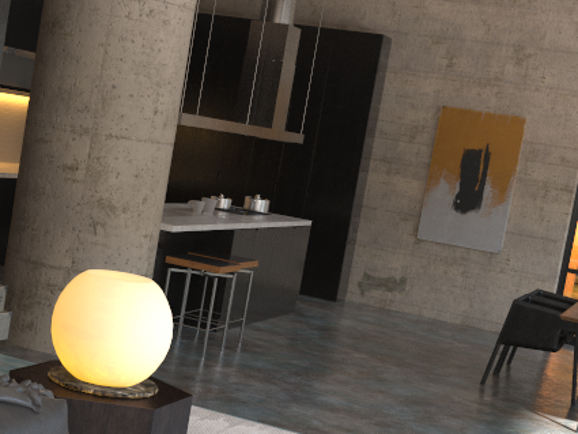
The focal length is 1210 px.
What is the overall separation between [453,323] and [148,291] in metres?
9.63

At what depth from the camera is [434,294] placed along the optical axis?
1383cm

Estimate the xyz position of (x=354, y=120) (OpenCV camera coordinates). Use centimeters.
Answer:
(71, -107, 1368)

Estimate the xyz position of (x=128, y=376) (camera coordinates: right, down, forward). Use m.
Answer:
(-0.59, 0.59, 4.39)

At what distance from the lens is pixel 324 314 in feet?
41.2

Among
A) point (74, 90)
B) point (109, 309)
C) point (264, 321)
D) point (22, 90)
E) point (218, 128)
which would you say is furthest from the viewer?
point (22, 90)

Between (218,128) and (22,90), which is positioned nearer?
(218,128)

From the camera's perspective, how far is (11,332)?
8.31 meters

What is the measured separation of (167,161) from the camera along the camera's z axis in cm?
856

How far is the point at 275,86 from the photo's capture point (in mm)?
11511

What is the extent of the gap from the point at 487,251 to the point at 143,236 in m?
6.10

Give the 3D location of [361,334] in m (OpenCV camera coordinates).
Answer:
(0.68, 1.12, 11.68)

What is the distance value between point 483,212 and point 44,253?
6.64 meters

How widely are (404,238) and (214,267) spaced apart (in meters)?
5.21

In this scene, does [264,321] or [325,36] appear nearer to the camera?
[264,321]

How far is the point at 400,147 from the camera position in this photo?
45.7ft

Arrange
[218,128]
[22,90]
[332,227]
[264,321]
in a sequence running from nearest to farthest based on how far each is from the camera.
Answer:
1. [218,128]
2. [264,321]
3. [22,90]
4. [332,227]

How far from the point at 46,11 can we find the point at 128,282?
14.4ft

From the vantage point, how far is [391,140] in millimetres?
13974

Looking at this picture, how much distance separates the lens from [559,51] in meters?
13.4

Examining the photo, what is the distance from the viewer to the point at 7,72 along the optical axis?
13317 millimetres

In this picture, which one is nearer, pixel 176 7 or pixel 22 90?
pixel 176 7

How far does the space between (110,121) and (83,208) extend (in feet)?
2.04
